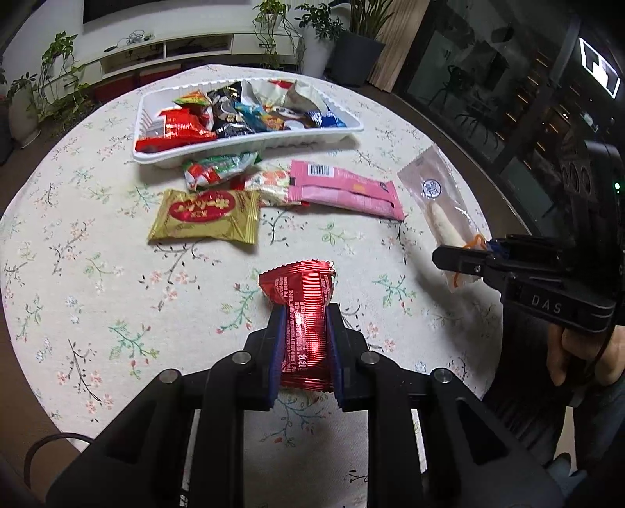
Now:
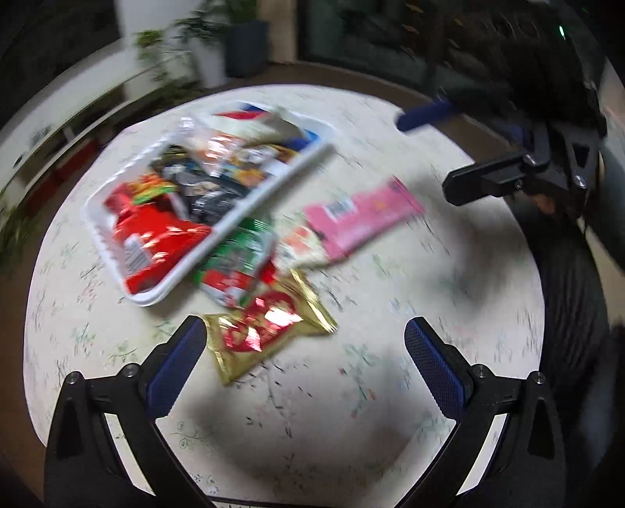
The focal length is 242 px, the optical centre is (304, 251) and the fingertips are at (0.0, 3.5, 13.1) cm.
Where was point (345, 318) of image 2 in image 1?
[269, 250]
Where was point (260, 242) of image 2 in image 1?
[242, 160]
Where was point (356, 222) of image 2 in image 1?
[326, 186]
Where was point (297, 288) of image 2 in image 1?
[246, 201]
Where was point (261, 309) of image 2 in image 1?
[209, 198]
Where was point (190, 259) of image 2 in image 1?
[187, 148]
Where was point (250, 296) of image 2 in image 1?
[210, 189]
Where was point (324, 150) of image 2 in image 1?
[343, 136]
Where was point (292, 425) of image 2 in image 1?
[167, 302]
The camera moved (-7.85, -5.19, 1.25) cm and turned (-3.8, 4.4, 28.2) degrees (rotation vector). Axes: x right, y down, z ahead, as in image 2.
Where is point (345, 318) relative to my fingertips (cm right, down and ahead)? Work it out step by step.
Same point in image 1: (269, 250)
Lens distortion: small
Corrected for the turn = (269, 250) rotated by (3.8, -4.4, -28.2) degrees = (250, 256)
Shift in x = 250 − 345 = -95 px
Pixels from centre = 250 − 304 = -54 px
Depth = (focal length × move right − pixels from centre × move ahead) ÷ shift = (242 × (-7.85) − (-54) × 1.25) ÷ (-95) = (-1899.7 − (-67.5)) ÷ (-95) = -1832.2 ÷ (-95) = 19.3 cm
Right of the camera ≈ 3.3 cm
Down from the camera ≈ 5.6 cm
Offset = (right, down, depth) − fingertips = (3.3, 5.6, 19.3) − (0.0, 3.5, 13.1) = (3.3, 2.1, 6.2) cm
If I closed now, would that point be between the fingertips? no
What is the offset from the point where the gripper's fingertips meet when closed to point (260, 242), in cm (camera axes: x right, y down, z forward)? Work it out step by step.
Same point in image 1: (242, 160)
Lens distortion: too large to triangulate
Depth by eye ≈ 19.6 cm
Right of the camera = (x − centre x) × depth ÷ focal length = (260 − 304) × 19.6 ÷ 242 = -3.6 cm
Down from the camera = (y − centre y) × depth ÷ focal length = (242 − 251) × 19.6 ÷ 242 = -0.7 cm
Offset = (right, down, depth) − fingertips = (-3.6, -0.7, 19.6) − (0.0, 3.5, 13.1) = (-3.6, -4.2, 6.5) cm
If I closed now, would that point be between the fingertips? no
